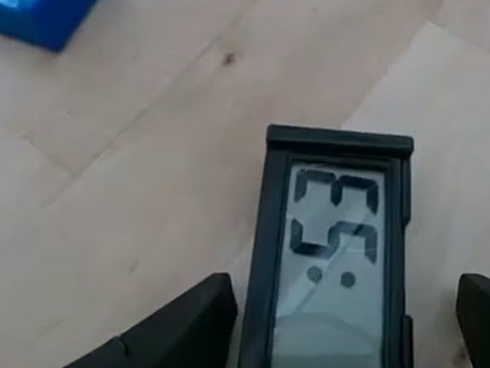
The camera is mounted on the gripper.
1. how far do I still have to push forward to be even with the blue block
2.8 centimetres
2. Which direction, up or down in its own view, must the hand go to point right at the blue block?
up
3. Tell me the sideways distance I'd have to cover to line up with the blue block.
left: 7.3 centimetres
